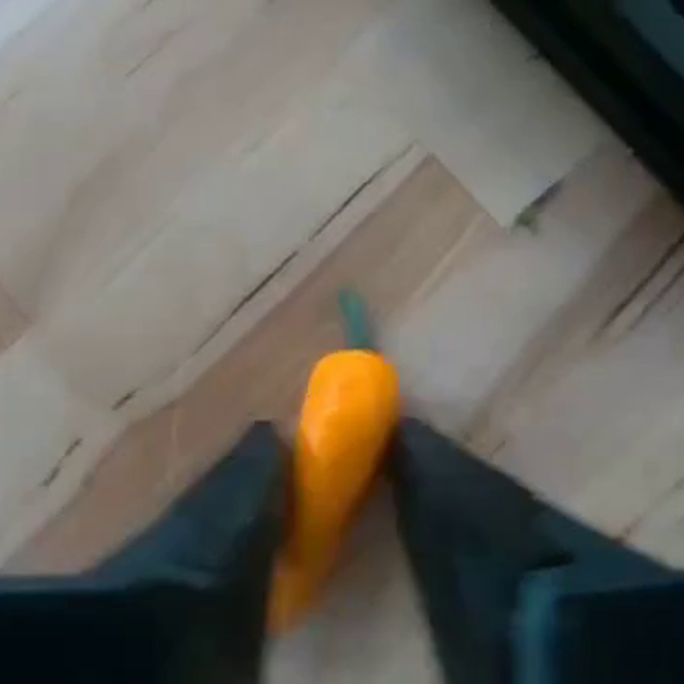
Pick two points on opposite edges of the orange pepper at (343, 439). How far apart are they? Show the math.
Actual size ~ 4.9 cm
Edges: (299, 618), (370, 334)
Apparent size = sqrt((370 - 299)**2 + (618 - 334)**2) = 293 px
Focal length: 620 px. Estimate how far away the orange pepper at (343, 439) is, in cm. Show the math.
Distance from the camera = focal length * actual size / apparent size = 620 * 4.9 / 293 = 10.4 cm
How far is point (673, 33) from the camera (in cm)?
9.1
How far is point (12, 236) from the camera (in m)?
0.11
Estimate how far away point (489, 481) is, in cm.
8.1
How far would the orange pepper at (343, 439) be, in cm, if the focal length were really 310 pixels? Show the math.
Distance from the camera = focal length * actual size / apparent size = 310 * 4.9 / 293 = 5.2 cm
